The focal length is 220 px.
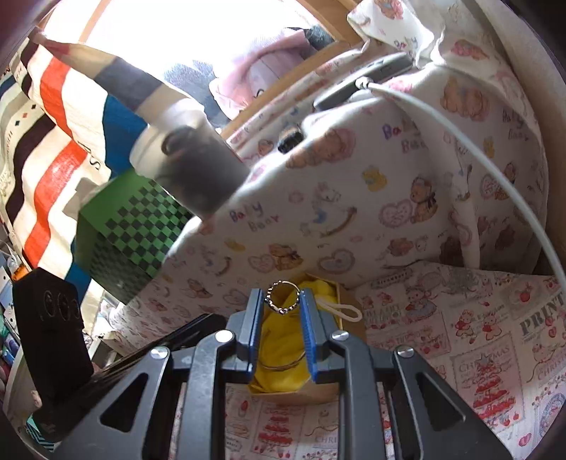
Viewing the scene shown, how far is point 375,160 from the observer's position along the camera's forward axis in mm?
126

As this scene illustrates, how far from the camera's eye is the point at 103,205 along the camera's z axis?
0.201 meters

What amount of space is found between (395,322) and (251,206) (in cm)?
15.0

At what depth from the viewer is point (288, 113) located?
21.0 centimetres

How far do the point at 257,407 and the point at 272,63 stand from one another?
0.433 meters

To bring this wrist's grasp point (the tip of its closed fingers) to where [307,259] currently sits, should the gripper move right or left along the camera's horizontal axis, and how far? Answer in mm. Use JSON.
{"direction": "right", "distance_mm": 22}

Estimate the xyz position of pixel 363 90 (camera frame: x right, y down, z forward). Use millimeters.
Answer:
(55, -101, 114)

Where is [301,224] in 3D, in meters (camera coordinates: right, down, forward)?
(0.015, -0.010, 0.164)

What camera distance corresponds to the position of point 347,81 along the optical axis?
132 millimetres

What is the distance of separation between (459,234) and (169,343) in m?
0.226

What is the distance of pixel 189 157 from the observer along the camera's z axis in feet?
0.563

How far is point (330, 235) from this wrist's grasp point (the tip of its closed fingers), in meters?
0.068

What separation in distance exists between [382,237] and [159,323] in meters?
0.428

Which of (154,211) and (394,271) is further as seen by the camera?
(154,211)

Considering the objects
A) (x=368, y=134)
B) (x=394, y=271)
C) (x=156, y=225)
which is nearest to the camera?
(x=368, y=134)

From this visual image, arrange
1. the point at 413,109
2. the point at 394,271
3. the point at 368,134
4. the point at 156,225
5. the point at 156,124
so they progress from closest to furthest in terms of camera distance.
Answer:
the point at 413,109 → the point at 368,134 → the point at 156,124 → the point at 394,271 → the point at 156,225

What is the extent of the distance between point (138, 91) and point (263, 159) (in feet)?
0.478

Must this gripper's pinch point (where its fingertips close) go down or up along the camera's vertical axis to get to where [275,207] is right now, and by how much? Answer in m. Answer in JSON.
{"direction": "up", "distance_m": 0.059}

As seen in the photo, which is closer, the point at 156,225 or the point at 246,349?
the point at 246,349

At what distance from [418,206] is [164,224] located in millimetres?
300

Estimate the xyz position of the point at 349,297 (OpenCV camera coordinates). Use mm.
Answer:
(58, 50, 173)

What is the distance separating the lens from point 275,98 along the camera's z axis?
8.35 inches

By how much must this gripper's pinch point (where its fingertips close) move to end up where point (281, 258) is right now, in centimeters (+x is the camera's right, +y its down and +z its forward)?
(-0.1, -1.8, 7.2)

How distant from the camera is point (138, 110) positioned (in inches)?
5.70

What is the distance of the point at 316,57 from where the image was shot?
0.661ft

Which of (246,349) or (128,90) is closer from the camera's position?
(246,349)

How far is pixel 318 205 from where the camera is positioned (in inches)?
5.91
